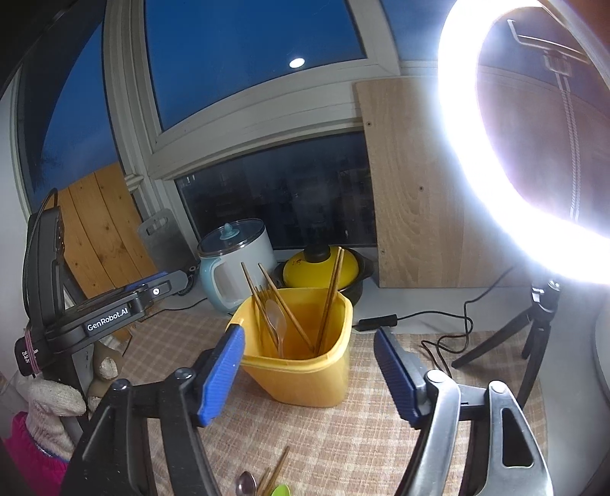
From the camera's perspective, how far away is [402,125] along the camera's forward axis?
32.6 cm

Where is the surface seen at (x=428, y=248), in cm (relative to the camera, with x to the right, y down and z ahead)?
(23.4, -3.1, 41.0)

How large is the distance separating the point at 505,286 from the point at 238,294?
1.966ft

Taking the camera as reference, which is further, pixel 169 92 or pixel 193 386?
pixel 169 92

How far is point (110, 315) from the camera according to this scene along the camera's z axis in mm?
108

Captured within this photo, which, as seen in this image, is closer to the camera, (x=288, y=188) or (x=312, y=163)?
(x=312, y=163)

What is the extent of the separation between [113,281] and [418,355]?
726mm

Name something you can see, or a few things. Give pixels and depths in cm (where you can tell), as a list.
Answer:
- bright pink sleeve cuff (26, 454)
- worktop (362, 439): 23.7 cm
- chopsticks (276, 475)

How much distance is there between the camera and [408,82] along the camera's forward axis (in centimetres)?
28.1

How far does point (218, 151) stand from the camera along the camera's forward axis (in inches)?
19.13

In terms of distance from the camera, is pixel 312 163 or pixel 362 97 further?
pixel 312 163

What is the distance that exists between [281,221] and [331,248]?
228 millimetres

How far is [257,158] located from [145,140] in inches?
15.10

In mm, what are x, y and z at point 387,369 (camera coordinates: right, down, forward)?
(36, 46, 94)

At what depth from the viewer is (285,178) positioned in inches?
21.84

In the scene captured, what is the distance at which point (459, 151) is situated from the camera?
308 mm

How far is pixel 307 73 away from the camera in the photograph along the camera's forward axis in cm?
34.0

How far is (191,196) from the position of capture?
2.208 feet
